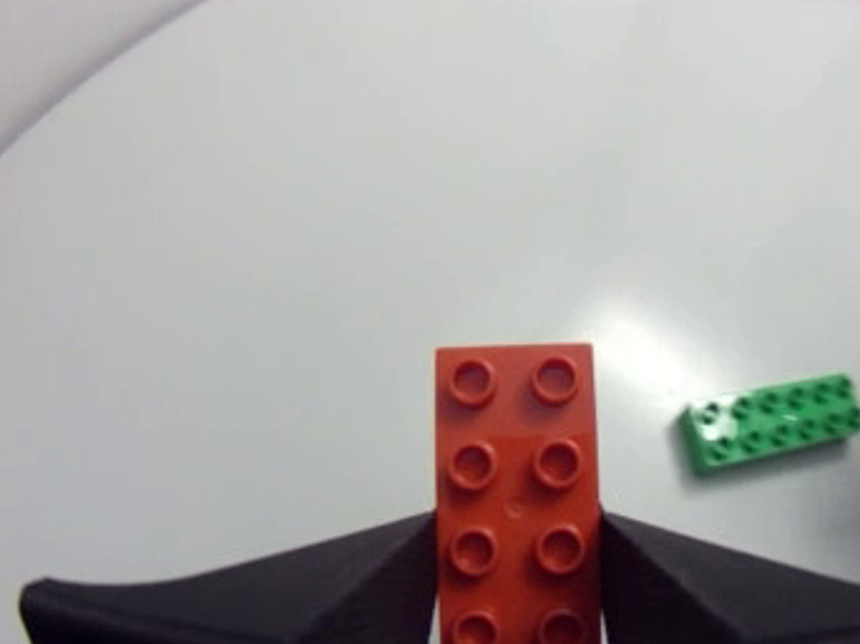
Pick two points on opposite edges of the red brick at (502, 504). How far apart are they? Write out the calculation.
True size ≈ 3.2 cm
Edge pixels: (436, 504), (599, 504)
Apparent size = 599 − 436 = 163 px
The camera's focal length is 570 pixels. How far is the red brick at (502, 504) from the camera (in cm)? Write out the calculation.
Distance from the camera = focal length × true size ÷ apparent size = 570 × 3.2 ÷ 163 = 11.2 cm
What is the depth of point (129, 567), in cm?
20.9
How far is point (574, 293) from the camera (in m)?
0.282
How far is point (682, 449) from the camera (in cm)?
25.3
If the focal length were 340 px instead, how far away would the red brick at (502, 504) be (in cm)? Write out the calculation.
Distance from the camera = focal length × true size ÷ apparent size = 340 × 3.2 ÷ 163 = 6.7 cm
